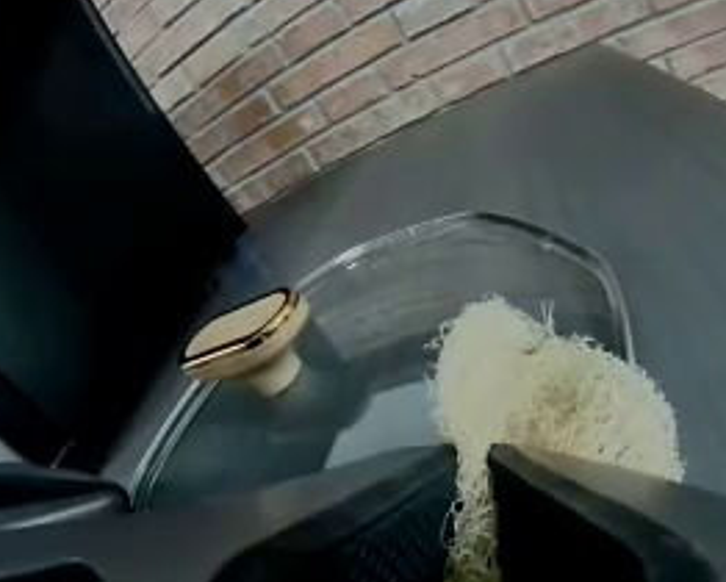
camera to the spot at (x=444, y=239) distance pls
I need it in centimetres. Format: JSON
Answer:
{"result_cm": 27.6}
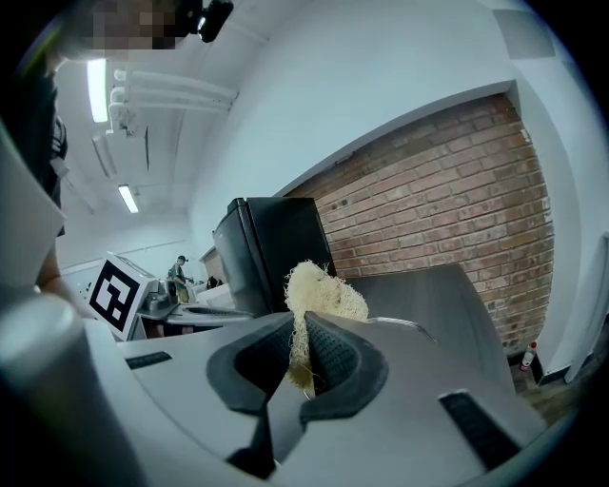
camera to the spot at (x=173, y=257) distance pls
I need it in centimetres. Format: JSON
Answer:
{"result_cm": 310.0}
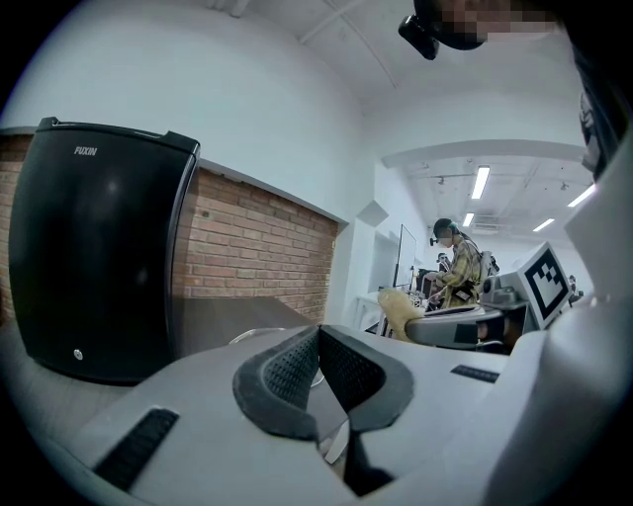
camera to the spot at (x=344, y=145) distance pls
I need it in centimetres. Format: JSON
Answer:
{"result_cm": 123.5}
